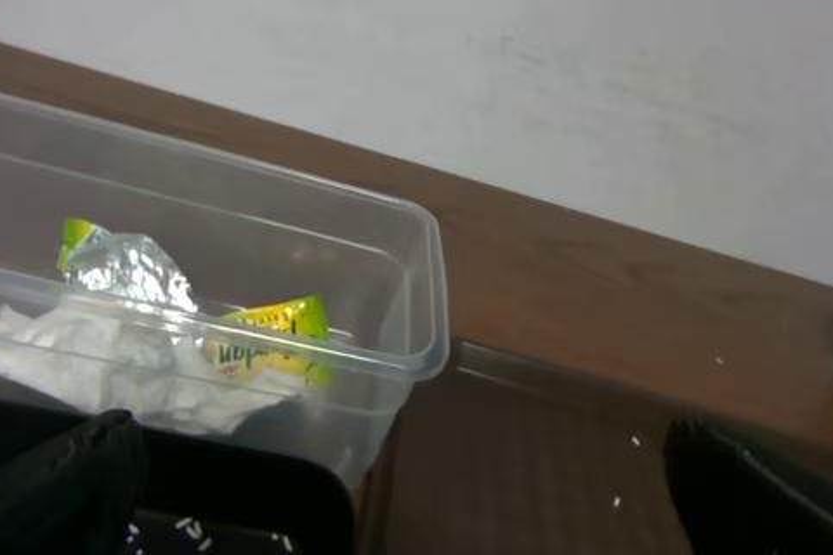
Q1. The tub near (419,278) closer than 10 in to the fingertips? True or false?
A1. true

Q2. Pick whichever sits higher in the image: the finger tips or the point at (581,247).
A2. the point at (581,247)

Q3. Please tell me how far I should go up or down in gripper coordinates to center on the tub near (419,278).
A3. down by 2.6 in

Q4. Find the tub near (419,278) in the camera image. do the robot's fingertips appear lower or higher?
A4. lower

